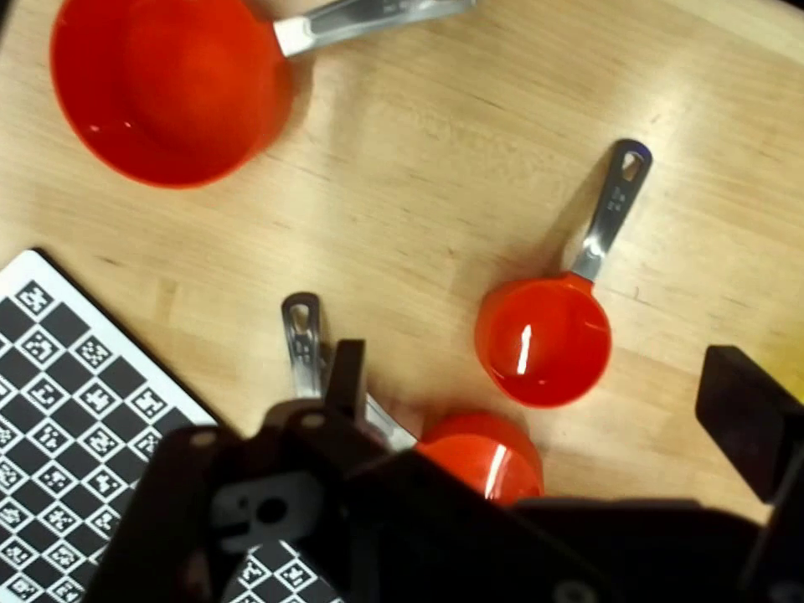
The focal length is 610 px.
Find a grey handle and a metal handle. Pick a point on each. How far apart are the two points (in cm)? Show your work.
Grey handle: pixel (302, 302), depth ≈ 32.4 cm
Metal handle: pixel (630, 164), depth ≈ 29.8 cm
Offset in the image plane ≈ 17.7 cm
Depth offset = 32.4 - 29.8 = 2.6 cm
Total distance = √(offset in the image plane² + depth offset²) = √(17.7² + 2.6²) = 17.9 cm
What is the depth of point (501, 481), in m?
0.33
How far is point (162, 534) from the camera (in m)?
0.09
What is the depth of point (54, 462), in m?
0.36
